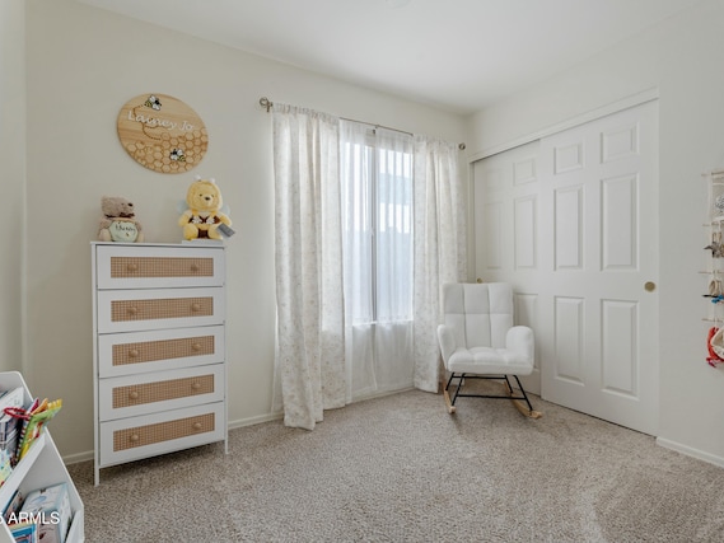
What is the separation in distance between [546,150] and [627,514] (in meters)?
2.44

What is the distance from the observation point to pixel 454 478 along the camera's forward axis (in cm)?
188

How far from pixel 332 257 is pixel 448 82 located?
168 centimetres

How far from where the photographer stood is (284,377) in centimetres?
261

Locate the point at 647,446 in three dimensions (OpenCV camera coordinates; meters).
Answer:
(1.69, 1.04, 2.16)

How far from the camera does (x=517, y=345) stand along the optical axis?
278 centimetres

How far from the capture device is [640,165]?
91.5 inches

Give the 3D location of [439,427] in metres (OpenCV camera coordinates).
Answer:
(0.53, 1.05, 2.50)

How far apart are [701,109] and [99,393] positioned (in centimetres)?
352

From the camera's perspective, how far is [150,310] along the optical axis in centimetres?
202

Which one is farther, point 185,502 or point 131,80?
point 131,80

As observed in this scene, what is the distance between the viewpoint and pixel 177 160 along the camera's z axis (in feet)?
7.87

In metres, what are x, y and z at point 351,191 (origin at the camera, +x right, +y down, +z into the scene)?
(-0.08, -0.64, 2.98)

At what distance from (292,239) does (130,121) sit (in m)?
1.17

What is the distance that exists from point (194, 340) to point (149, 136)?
1.27 m

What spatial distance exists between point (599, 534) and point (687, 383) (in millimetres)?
1167

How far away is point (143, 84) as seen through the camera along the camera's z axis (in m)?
2.31

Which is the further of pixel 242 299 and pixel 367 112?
pixel 367 112

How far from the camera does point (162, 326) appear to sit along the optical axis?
6.70 ft

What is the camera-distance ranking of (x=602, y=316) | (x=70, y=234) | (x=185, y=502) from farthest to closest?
1. (x=602, y=316)
2. (x=70, y=234)
3. (x=185, y=502)

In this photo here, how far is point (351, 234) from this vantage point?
9.80ft

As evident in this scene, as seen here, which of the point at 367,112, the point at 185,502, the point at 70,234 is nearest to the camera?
the point at 185,502

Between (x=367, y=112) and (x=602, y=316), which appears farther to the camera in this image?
(x=367, y=112)
